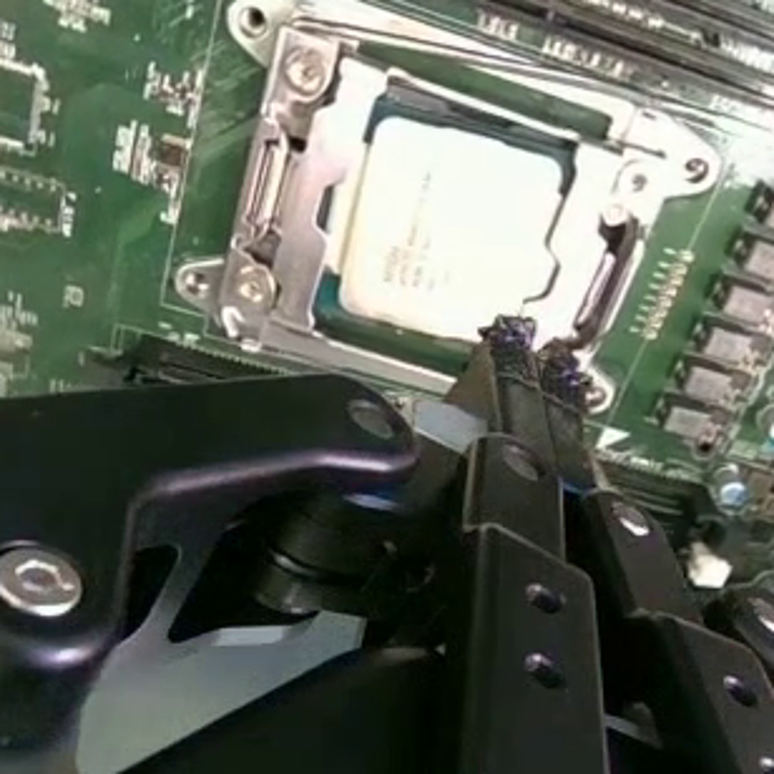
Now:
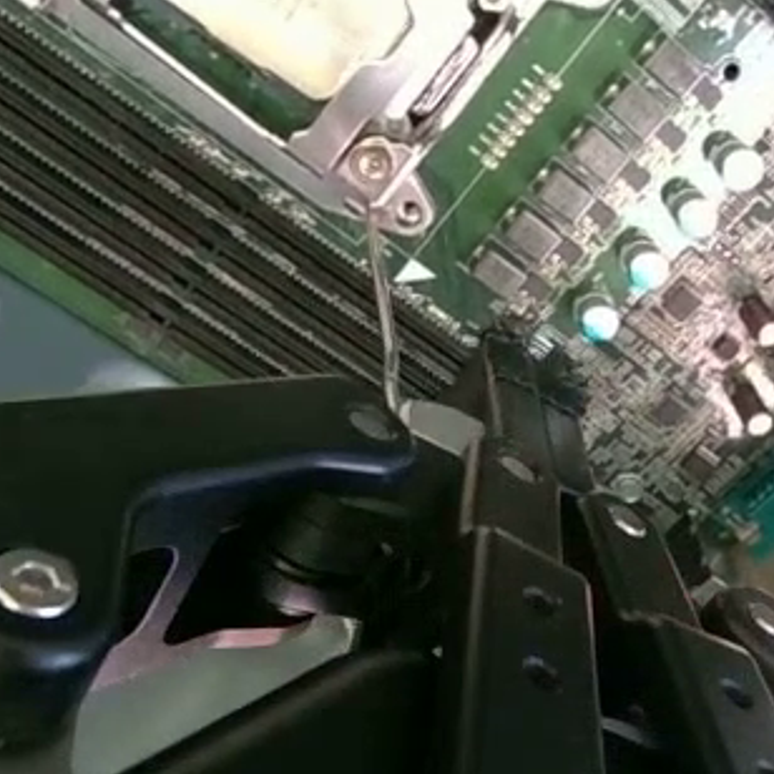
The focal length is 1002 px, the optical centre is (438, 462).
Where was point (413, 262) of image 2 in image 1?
[608, 429]
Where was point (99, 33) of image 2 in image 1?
[307, 349]
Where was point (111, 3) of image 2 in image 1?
[314, 329]
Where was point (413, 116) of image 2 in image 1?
[578, 327]
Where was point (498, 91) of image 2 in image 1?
[642, 280]
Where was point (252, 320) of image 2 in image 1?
hidden
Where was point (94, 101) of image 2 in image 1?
hidden
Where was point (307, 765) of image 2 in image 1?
on the gripper
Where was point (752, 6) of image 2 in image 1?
out of view
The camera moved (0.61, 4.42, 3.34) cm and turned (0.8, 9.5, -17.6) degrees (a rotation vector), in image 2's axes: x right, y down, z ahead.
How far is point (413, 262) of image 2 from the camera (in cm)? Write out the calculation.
In image 1: (608, 429)
Lens distortion: small
Corrected for the turn = (608, 429) rotated by (-0.8, -9.5, 17.6) degrees = (443, 470)
Shift in y = 470 - 262 = 208 px
Pixels from centre = 470 - 462 = 8 px
Depth = (focal length * move down - pixels from centre * move ahead) / shift = (1002 * 4.42 - 8 * 3.34) / 208 = (4428.84 - 26.72) / 208 = 4402.12 / 208 = 21.2 cm
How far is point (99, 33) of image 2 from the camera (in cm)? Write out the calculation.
In image 1: (307, 349)
Lens distortion: small
Corrected for the turn = (307, 349) rotated by (-0.8, -9.5, 17.6) degrees = (176, 298)
Shift in y = 298 - 33 = 265 px
Pixels from centre = 298 - 462 = -164 px
Depth = (focal length * move down - pixels from centre * move ahead) / shift = (1002 * 4.42 - (-164) * 3.34) / 265 = (4428.84 - (-547.76)) / 265 = 4976.6 / 265 = 18.8 cm
